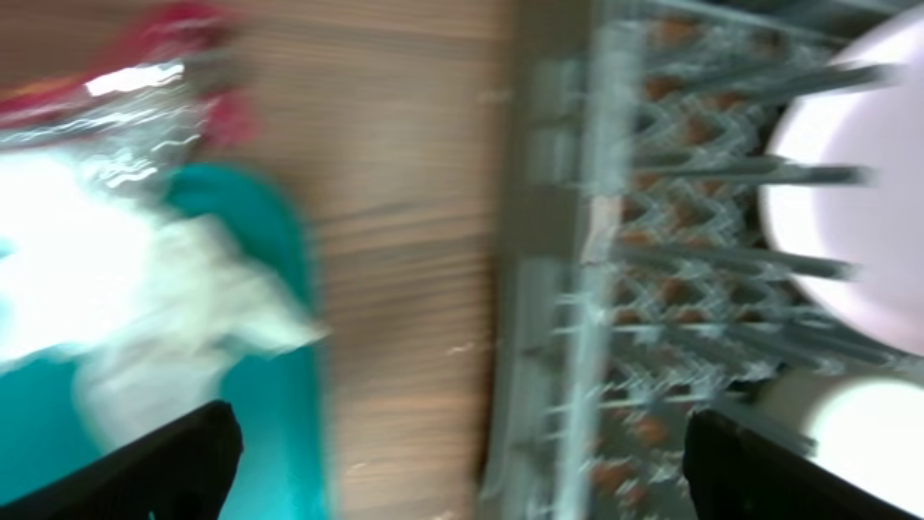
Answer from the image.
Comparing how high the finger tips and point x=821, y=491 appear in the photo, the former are higher.
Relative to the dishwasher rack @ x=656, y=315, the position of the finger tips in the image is lower.
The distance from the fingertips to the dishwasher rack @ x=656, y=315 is 10.2 inches.
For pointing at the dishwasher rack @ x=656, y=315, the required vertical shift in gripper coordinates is down.
